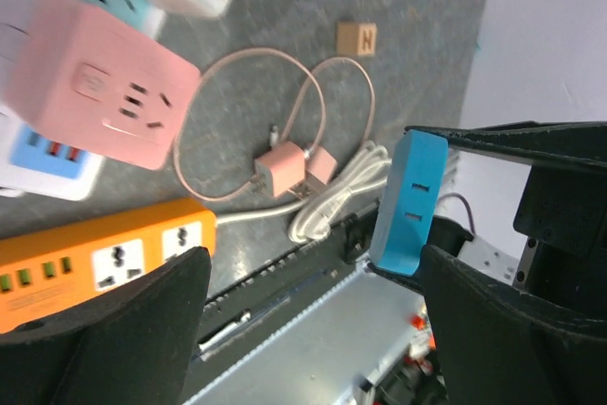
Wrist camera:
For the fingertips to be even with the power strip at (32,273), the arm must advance 2.6 cm.
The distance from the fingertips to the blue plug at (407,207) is 4.3 cm.
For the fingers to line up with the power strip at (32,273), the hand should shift 17.0 cm to the left.
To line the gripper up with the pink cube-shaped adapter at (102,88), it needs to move 9.1 cm to the left.
